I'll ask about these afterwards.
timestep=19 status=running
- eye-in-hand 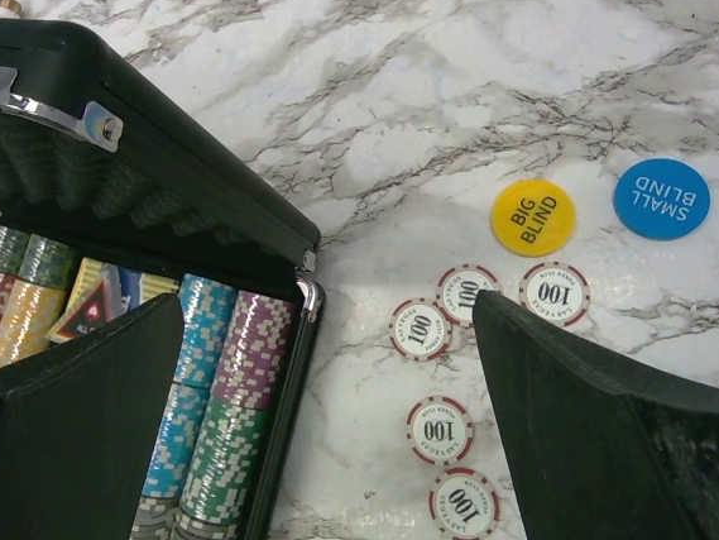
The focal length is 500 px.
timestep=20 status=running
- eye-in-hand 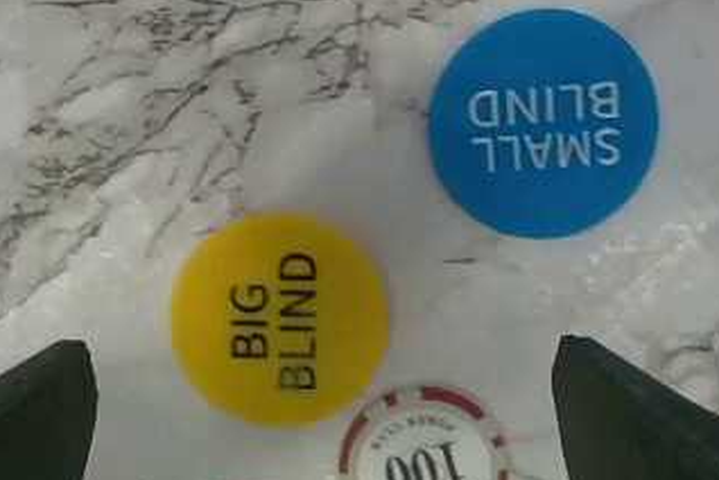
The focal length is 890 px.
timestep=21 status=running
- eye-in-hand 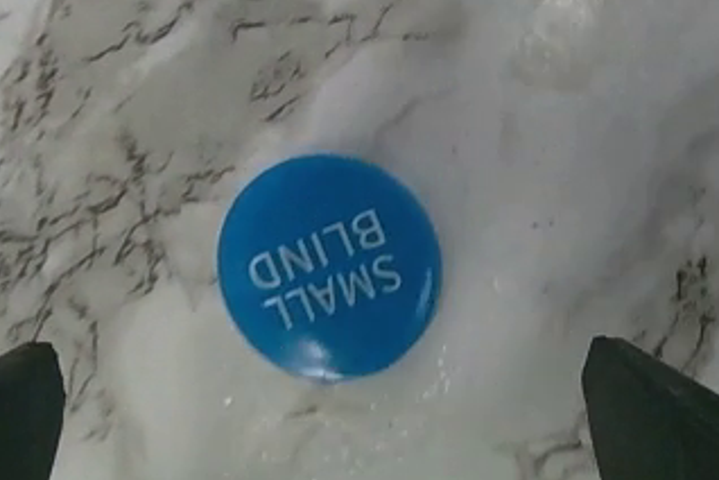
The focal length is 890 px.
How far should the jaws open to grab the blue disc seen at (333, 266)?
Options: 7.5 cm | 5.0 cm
5.0 cm
